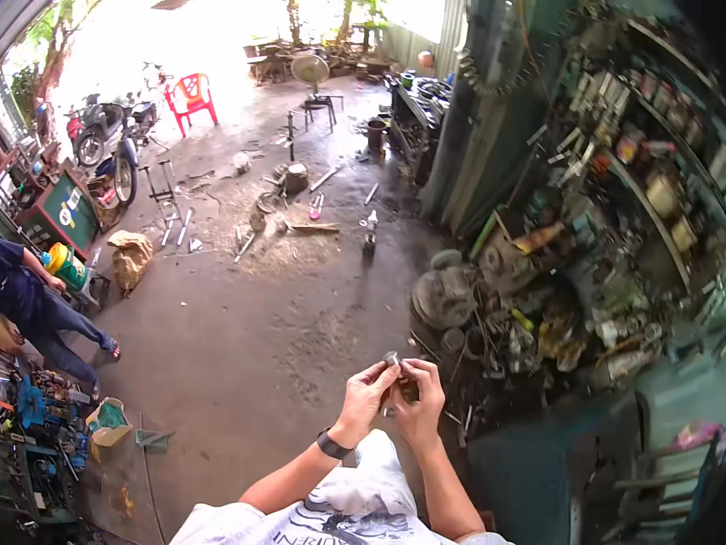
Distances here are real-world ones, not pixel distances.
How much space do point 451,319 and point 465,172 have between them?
0.827 m

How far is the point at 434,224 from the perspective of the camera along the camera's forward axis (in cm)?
191.9

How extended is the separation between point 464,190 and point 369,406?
1508 millimetres

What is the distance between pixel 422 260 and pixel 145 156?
3.111 metres

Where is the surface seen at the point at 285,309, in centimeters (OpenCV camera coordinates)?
(-43.2, 20.9, 151.9)

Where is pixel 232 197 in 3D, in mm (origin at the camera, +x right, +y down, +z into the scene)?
(-1024, -601, 1982)

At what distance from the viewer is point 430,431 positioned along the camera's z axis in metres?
0.356

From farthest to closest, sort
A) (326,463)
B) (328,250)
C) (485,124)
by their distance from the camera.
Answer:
(328,250), (485,124), (326,463)

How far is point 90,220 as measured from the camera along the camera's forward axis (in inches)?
64.73

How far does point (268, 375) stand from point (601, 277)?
1.828 meters

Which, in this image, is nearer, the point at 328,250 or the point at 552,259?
the point at 552,259

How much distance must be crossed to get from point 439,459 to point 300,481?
0.213 metres

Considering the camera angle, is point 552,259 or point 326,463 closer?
point 326,463

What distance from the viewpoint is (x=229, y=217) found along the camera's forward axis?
1.870 m

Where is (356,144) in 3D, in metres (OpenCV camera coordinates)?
(-0.041, -1.157, 2.335)

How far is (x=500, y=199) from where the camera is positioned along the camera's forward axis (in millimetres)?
1548

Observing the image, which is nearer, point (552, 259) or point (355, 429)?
point (355, 429)

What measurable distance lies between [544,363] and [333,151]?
7.415 feet

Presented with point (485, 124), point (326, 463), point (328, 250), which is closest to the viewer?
point (326, 463)

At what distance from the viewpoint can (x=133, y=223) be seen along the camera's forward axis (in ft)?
6.042

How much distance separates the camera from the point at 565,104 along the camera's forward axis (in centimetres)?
77.6

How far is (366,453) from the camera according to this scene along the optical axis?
0.762 m

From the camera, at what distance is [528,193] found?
4.080ft
